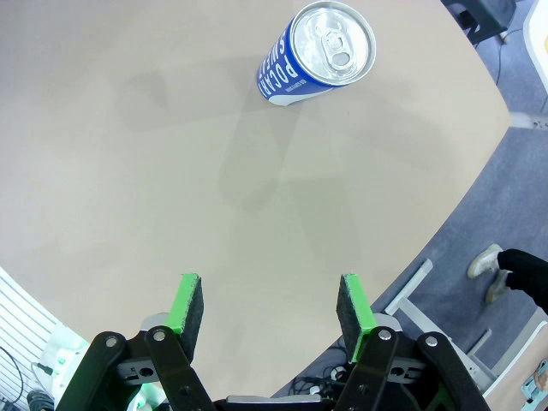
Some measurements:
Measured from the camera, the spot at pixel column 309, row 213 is thirty-one centimetres away.
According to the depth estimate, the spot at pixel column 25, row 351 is forty centimetres from the camera.
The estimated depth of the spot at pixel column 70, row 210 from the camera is twenty-six centimetres.
